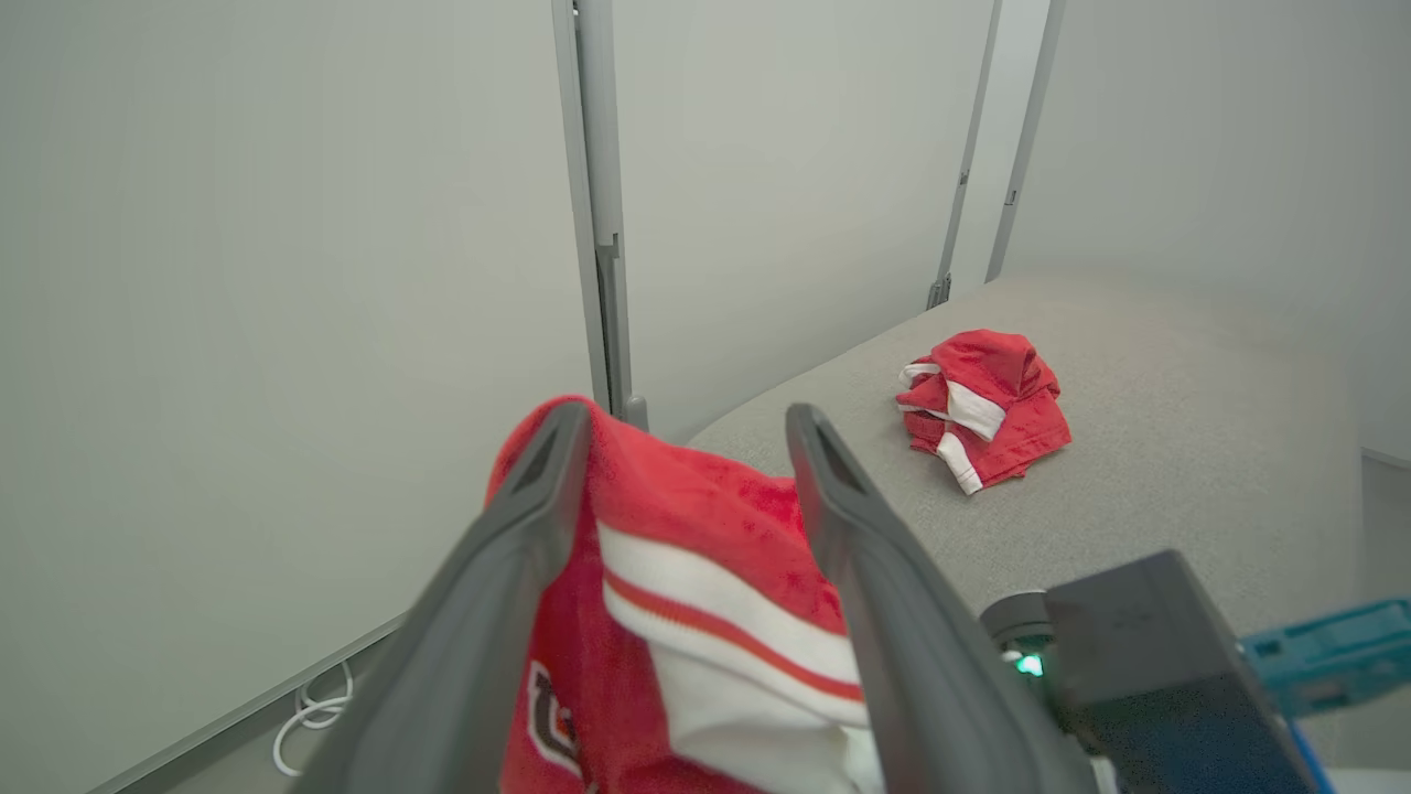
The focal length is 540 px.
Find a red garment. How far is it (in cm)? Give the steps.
Position in the image: (977, 400)
Opposite edges: (940, 345), (1024, 473)
Size in pixels = √((1024 - 940)² + (473 - 345)²) = 153 px
Real size ≈ 13.3 cm
Distance from the camera = focal length · real size / size in pixels = 540 · 13.3 / 153 = 46.9 cm
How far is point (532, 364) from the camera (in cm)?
70.2
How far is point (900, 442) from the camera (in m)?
0.519
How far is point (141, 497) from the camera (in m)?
0.454
